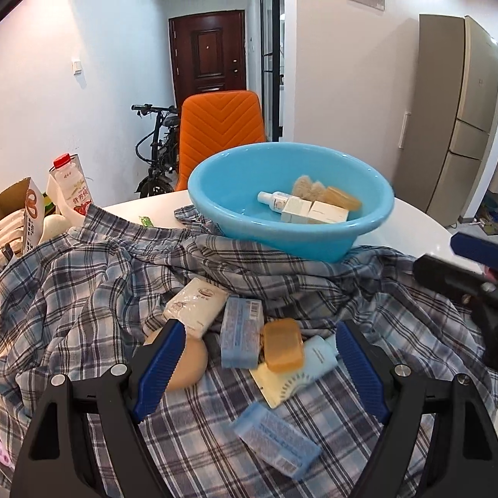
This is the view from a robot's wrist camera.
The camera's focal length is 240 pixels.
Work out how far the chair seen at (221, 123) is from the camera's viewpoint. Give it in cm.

91.7 cm

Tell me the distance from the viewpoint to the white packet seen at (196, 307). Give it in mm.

262 mm

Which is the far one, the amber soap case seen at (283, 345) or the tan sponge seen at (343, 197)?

the tan sponge

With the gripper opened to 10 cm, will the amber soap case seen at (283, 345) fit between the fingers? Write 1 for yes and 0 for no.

1

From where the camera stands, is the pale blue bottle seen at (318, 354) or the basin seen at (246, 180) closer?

the pale blue bottle

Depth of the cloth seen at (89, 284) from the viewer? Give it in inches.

11.7 in

